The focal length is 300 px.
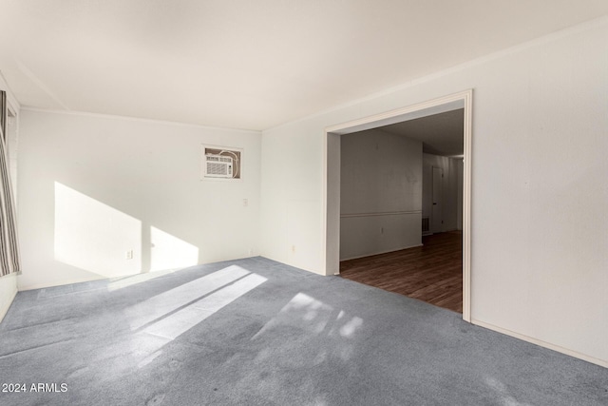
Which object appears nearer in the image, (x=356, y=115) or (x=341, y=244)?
(x=356, y=115)

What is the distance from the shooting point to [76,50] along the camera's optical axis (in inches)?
94.7

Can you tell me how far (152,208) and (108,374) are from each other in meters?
3.08

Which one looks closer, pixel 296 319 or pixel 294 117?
pixel 296 319

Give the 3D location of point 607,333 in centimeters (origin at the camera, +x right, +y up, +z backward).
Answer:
(209, -90, -203)

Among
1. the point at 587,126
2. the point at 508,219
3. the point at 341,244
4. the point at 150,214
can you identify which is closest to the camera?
the point at 587,126

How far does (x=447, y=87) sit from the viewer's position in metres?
2.88

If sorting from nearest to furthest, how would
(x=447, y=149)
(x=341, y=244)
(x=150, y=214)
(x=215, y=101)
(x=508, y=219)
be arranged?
(x=508, y=219) → (x=215, y=101) → (x=150, y=214) → (x=341, y=244) → (x=447, y=149)

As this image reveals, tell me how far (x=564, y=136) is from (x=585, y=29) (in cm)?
74

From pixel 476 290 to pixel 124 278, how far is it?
4.47 metres

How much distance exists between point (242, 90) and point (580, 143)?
10.2 feet

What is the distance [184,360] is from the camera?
2094mm

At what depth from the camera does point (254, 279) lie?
4.17m

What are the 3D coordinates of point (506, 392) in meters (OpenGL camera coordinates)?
(1.22, -1.14, -1.78)

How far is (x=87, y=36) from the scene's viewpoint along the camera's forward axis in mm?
2184

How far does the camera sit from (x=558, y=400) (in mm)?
1711

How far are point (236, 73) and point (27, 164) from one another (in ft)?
10.2

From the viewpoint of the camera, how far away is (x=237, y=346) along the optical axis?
2.30 metres

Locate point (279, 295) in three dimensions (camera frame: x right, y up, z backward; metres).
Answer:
(-0.29, -1.09, -3.50)

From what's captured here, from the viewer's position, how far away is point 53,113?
394cm

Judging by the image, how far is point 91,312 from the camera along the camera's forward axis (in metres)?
3.00

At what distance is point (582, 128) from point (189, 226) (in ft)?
16.2
